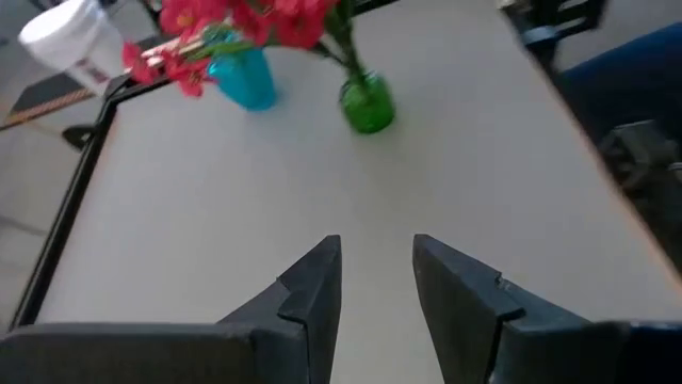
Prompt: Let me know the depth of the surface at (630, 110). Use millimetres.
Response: I'd estimate 570 mm.

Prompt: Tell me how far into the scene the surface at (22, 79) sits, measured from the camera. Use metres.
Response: Maybe 3.257 m.

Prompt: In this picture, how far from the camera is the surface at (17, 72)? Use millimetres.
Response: 3377 mm from the camera.

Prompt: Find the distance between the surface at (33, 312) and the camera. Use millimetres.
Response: I'd estimate 467 mm.

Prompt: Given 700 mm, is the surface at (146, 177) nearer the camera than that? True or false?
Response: true

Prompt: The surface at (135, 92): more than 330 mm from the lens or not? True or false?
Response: true

